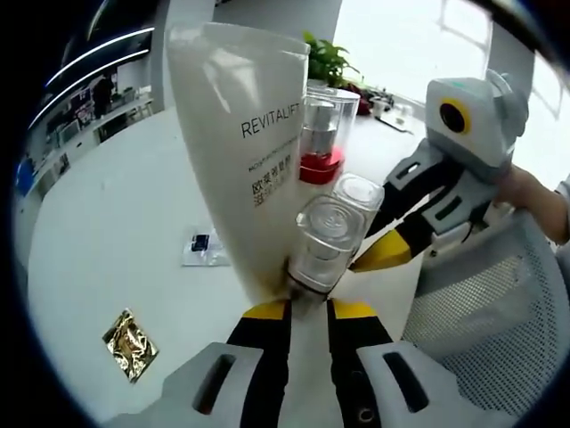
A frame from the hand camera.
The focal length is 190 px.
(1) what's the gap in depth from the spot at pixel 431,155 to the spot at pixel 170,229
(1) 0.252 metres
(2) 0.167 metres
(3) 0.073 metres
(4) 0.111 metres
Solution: 3
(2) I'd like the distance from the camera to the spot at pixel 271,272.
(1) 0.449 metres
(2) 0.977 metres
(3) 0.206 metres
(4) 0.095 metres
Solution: 4
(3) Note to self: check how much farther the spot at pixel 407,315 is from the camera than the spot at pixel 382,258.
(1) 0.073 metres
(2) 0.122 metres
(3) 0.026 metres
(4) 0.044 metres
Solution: 4
